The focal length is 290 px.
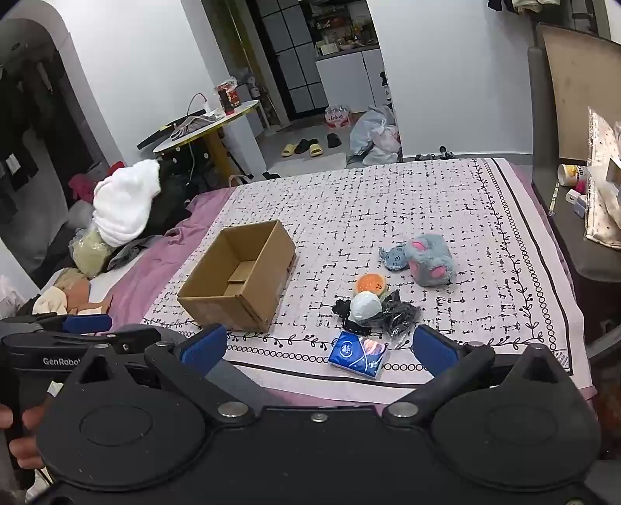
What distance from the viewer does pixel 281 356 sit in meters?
0.445

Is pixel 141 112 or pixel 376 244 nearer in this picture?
pixel 376 244

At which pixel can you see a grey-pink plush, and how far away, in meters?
[429,262], 0.434 meters

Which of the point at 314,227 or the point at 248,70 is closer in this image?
the point at 314,227

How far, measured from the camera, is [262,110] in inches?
126.23

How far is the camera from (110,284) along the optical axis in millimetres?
837

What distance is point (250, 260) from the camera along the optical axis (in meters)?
0.655

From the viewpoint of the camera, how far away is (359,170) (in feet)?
2.832

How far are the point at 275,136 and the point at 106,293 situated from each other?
2.817 metres

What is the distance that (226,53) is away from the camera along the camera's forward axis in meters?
2.717

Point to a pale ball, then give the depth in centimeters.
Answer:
[366,306], 40.5 centimeters

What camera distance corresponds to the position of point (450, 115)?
1.442m

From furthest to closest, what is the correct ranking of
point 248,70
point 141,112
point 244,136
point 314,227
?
point 248,70
point 244,136
point 141,112
point 314,227

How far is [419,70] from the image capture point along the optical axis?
4.324 ft

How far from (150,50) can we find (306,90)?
217.8cm

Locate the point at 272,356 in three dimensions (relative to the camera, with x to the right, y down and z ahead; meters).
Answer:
(-0.075, 0.162, 0.450)

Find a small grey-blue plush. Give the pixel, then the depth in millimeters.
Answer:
[394,256], 527 millimeters

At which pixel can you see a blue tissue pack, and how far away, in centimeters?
(359, 354), 38.7 centimeters

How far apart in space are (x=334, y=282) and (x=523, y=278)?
341 millimetres

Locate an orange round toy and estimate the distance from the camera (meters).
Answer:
[371,284], 0.468 meters

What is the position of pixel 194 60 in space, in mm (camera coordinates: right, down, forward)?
(-856, -1359, 1527)

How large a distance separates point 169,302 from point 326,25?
3254 millimetres

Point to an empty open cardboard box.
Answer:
[241, 276]
